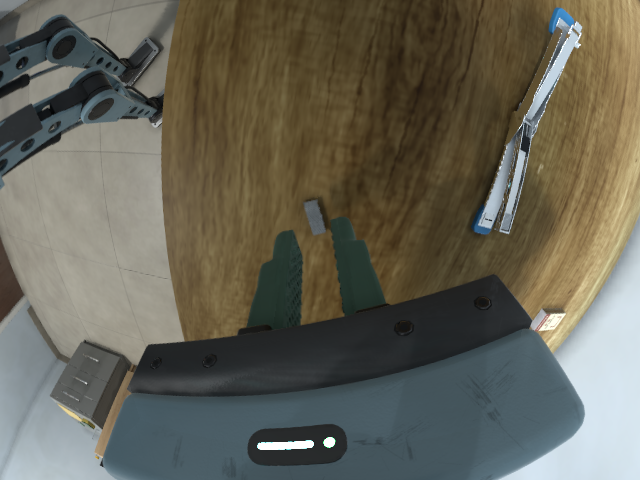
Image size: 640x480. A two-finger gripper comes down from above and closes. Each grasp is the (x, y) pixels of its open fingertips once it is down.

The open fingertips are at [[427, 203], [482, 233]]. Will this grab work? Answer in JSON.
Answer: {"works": false, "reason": "slips"}

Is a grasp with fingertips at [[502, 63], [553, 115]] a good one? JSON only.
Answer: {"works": true}

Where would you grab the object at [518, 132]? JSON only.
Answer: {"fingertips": [[502, 76], [546, 127]]}

